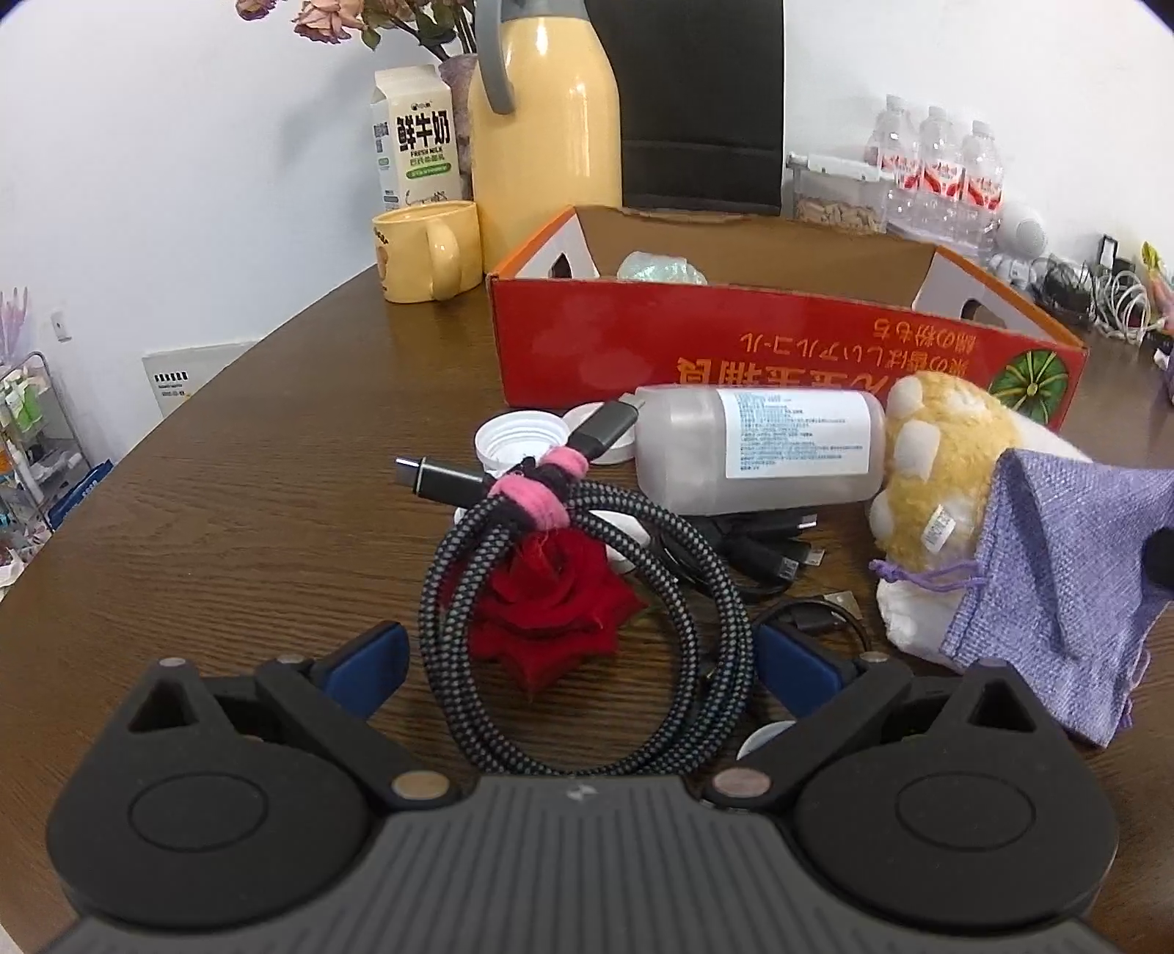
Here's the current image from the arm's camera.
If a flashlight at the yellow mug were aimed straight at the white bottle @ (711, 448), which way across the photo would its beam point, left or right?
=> right
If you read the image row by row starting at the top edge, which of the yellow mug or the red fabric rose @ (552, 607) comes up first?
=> the yellow mug
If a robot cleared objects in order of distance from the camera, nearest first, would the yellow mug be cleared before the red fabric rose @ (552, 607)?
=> no
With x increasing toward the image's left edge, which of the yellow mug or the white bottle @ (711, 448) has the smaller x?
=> the white bottle
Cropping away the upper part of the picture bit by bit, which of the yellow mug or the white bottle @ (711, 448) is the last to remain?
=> the white bottle
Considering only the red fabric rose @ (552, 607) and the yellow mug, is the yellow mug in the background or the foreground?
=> the background
